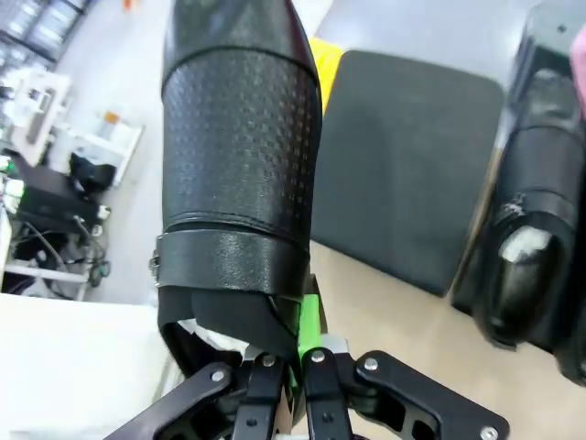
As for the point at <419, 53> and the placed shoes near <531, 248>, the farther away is the point at <419, 53>.
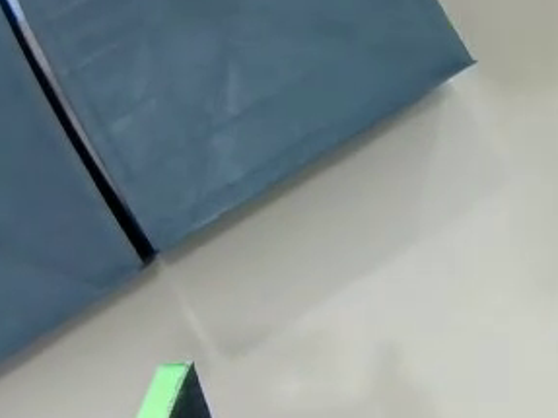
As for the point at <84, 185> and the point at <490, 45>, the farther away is the point at <490, 45>.
